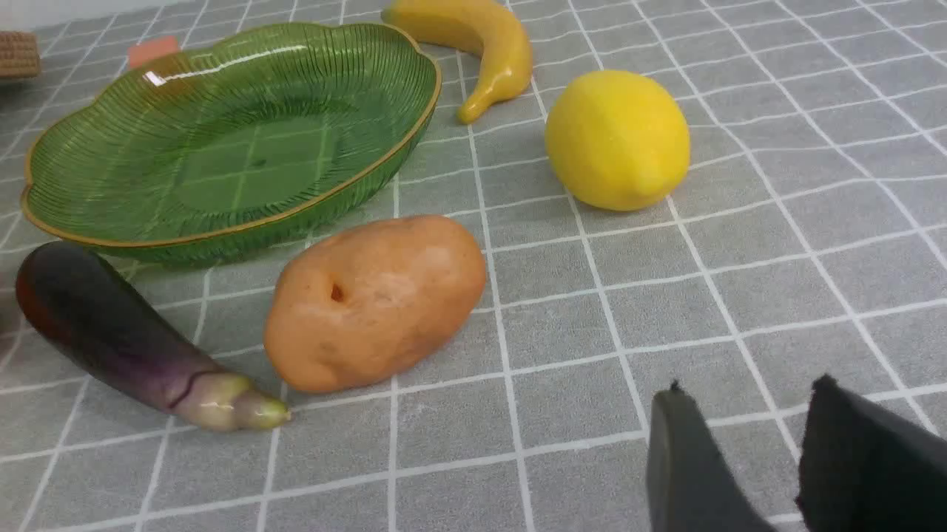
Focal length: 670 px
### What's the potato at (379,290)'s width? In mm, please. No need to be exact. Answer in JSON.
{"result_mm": 61}

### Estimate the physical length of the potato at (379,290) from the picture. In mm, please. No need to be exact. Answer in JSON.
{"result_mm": 91}

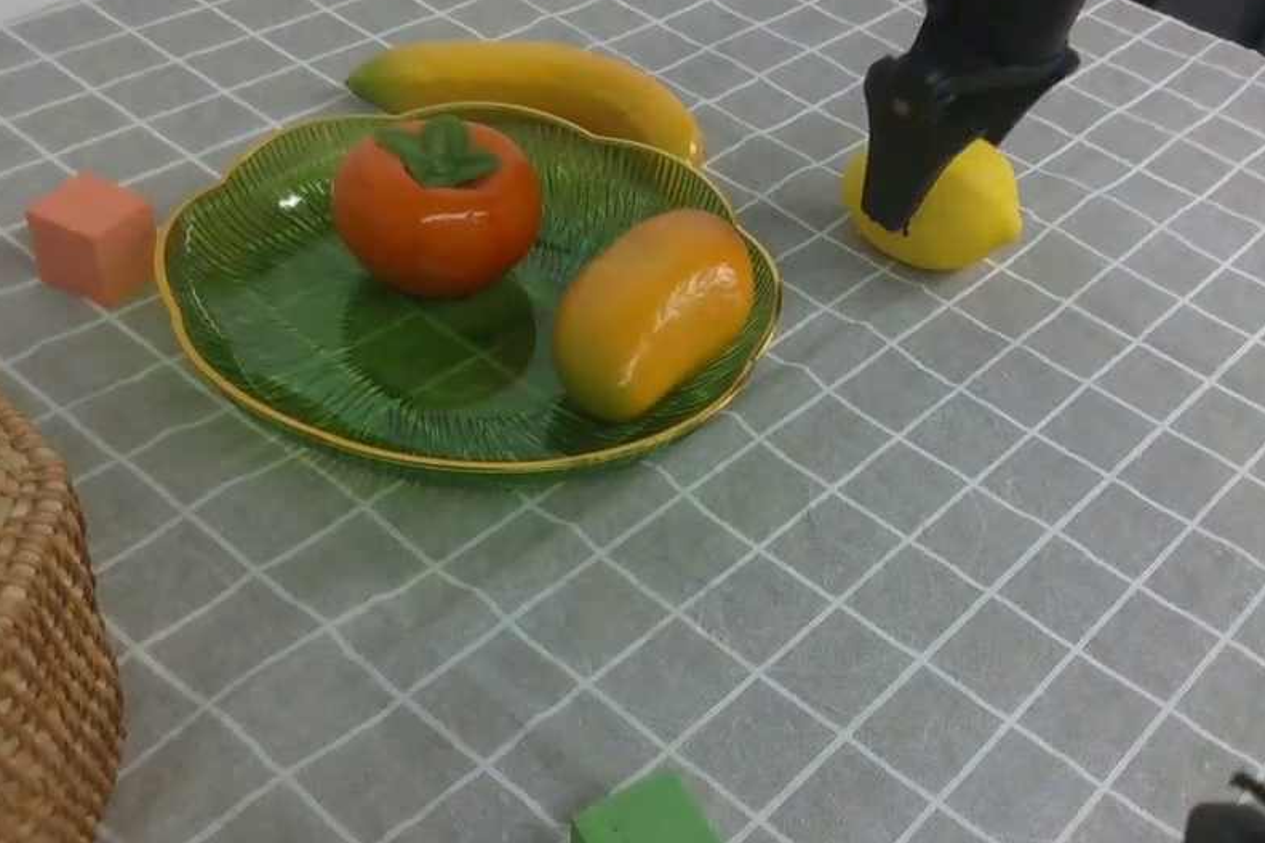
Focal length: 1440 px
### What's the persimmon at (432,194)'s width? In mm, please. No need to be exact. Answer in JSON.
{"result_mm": 85}

